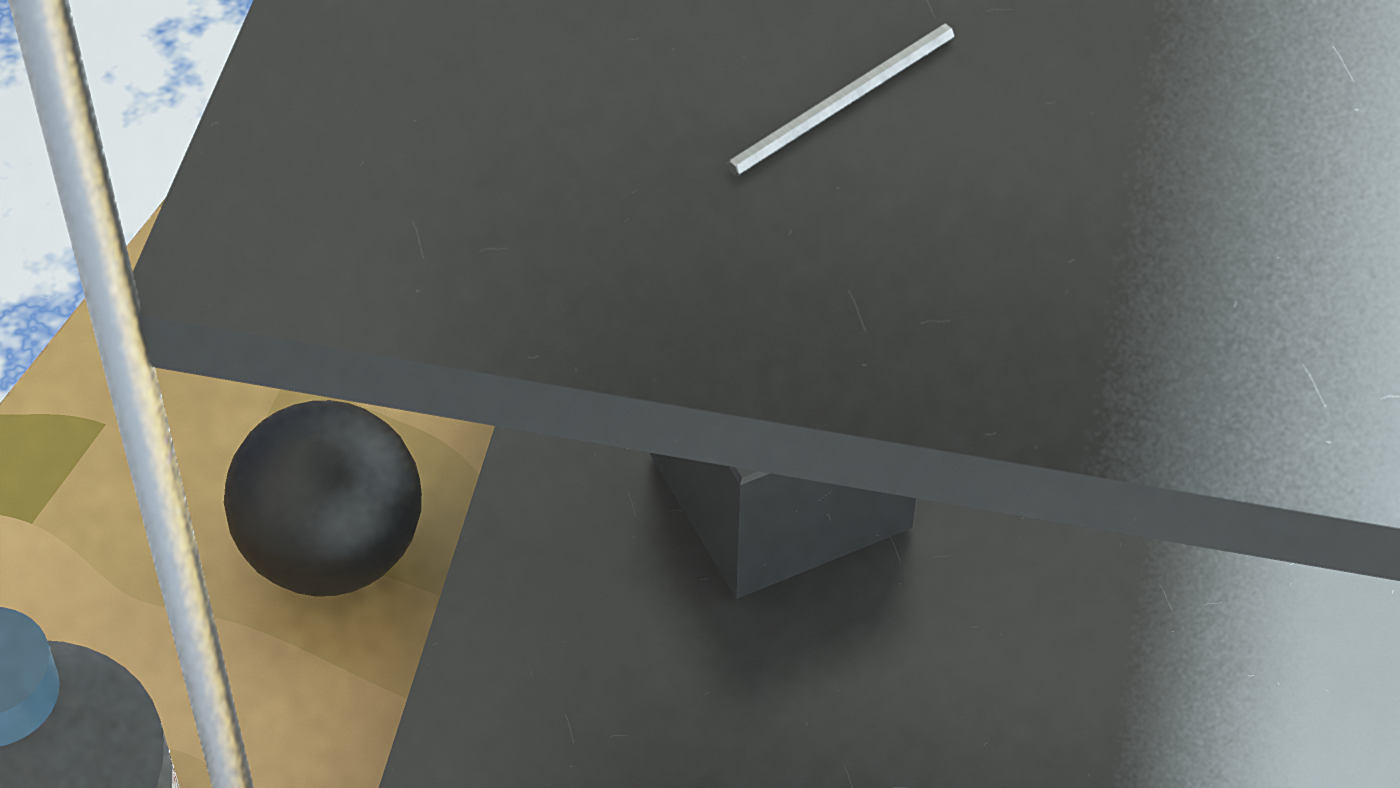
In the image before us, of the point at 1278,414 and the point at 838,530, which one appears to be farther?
the point at 838,530

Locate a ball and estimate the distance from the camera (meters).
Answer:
(322, 498), 0.768 meters

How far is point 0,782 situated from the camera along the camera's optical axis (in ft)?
2.070

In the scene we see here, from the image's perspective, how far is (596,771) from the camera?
0.757 meters

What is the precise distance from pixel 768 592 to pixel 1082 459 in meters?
0.342

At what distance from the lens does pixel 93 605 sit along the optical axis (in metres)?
0.807

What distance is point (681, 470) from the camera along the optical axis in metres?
0.797

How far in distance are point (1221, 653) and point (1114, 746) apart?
0.045 m

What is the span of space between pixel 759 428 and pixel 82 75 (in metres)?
0.125

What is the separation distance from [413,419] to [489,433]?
0.080ft

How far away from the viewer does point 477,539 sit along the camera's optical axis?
805 mm

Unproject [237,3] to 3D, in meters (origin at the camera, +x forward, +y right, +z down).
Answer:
(2.042, -0.343, -0.290)

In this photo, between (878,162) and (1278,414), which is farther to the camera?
(878,162)

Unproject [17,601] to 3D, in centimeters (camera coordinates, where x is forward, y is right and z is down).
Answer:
(80.8, -20.0, 6.1)

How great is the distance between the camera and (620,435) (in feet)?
1.557

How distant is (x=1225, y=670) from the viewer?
0.779m

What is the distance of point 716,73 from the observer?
20.22 inches

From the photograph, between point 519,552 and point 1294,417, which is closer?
point 1294,417
